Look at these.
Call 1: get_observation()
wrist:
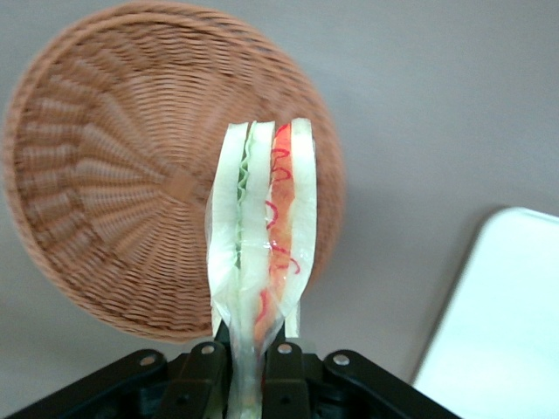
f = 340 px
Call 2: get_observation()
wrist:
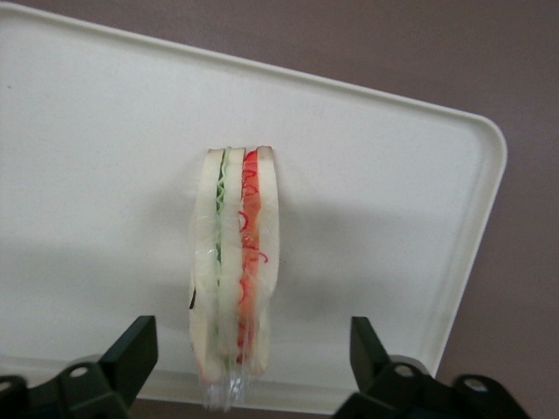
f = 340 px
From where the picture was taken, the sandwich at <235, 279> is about 18.1cm away.
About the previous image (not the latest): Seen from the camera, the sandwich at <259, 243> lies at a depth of 14.8cm.
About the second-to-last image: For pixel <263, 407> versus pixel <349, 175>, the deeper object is pixel <349, 175>.
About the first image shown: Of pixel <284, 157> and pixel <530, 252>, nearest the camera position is pixel <284, 157>.
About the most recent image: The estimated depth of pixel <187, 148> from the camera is 24.1cm.
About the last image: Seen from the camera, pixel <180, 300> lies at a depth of 26.6cm.
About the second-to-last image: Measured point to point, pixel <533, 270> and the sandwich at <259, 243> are 34.3cm apart.
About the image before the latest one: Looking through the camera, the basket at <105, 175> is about 32.7cm away.
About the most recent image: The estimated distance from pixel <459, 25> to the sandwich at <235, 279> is 23.7cm.
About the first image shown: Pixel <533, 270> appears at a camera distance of 35.2cm.
